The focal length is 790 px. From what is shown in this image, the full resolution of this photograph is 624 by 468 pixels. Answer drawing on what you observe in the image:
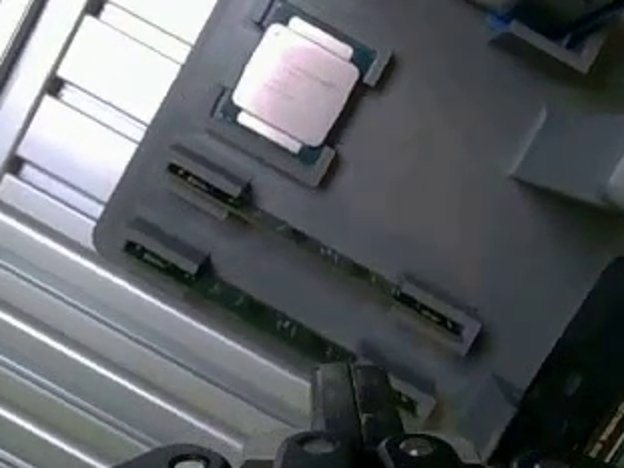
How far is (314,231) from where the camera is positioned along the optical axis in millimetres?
341

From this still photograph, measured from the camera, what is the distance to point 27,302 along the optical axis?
359 millimetres

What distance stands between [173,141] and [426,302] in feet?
0.41

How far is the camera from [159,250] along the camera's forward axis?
12.68 inches

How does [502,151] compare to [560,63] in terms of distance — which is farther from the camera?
[502,151]

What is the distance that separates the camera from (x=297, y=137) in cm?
32.2

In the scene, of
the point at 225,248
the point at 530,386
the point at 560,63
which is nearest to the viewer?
the point at 560,63

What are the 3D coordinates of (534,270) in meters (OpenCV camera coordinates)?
(0.094, 0.015, 0.338)

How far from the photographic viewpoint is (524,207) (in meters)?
0.34

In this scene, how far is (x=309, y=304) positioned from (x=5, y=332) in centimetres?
14.1

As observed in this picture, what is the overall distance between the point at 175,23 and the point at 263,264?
0.11 meters

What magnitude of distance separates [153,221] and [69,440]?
0.371 ft

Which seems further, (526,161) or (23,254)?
(23,254)

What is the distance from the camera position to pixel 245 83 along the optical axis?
319mm

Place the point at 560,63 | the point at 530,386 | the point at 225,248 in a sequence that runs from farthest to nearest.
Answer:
the point at 225,248 → the point at 530,386 → the point at 560,63

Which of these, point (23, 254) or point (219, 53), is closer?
point (219, 53)

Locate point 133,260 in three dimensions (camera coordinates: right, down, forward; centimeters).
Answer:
(-7.7, 1.1, 34.2)

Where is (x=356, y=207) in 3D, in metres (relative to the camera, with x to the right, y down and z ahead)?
(0.019, -0.012, 0.339)

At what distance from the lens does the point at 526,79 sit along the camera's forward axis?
329 mm

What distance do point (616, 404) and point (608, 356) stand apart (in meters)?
0.02

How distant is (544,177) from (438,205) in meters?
0.06

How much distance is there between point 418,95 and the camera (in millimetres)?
331

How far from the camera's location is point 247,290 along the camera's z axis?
1.136 ft
